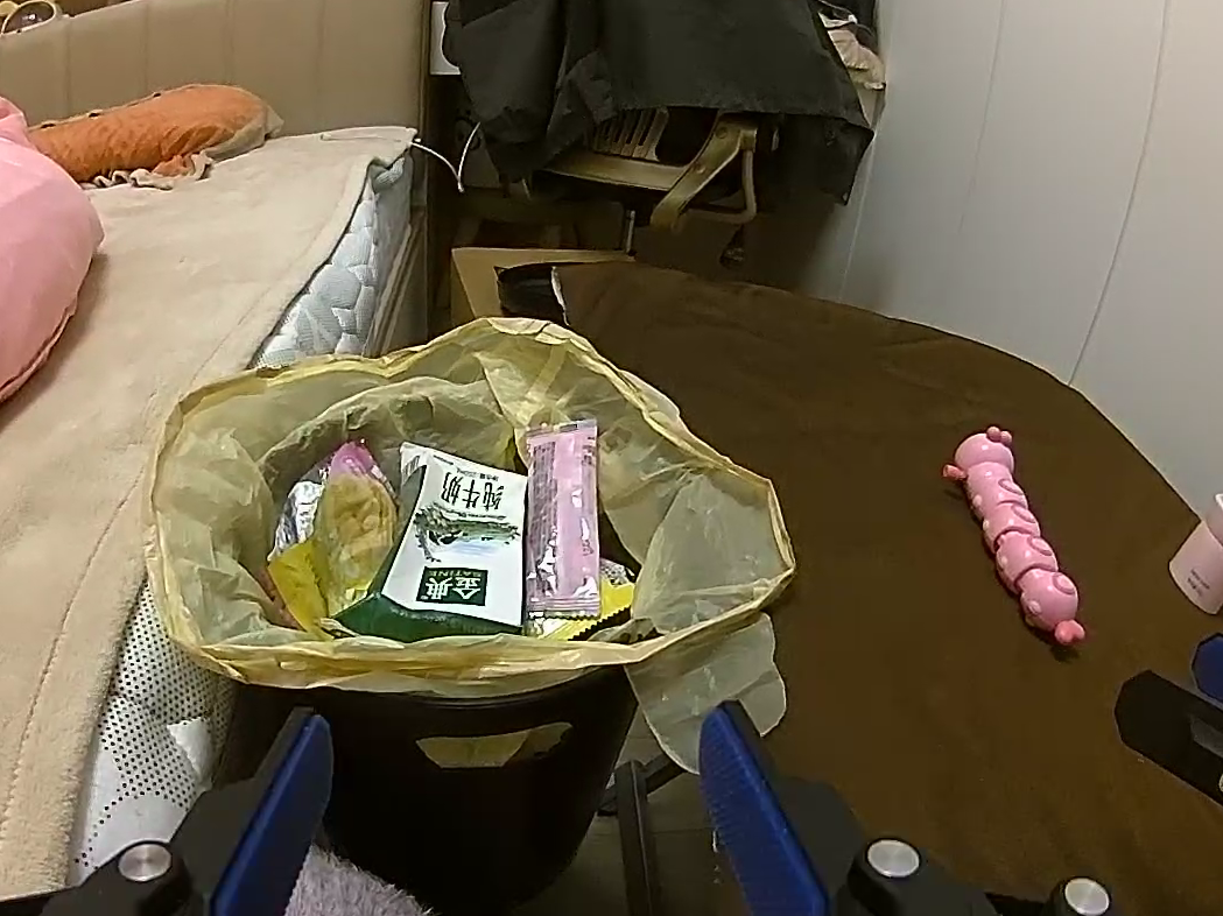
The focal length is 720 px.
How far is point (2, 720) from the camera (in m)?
0.191
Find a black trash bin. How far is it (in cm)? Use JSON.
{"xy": [472, 807], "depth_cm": 29.6}
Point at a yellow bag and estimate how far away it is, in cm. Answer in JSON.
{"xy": [216, 504], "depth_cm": 28.3}
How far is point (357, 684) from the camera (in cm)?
23.2
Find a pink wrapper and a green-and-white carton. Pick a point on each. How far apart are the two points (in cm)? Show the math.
Pink wrapper: pixel (562, 515), depth ≈ 33.4 cm
Green-and-white carton: pixel (457, 550), depth ≈ 29.9 cm
Gap in the image plane ≈ 4.9 cm
Depth gap = 33.4 - 29.9 = 3.5 cm
Distance = sqrt(gap in the image plane^2 + depth gap^2) = sqrt(4.9^2 + 3.5^2) = 6.0 cm
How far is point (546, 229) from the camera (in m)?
1.551
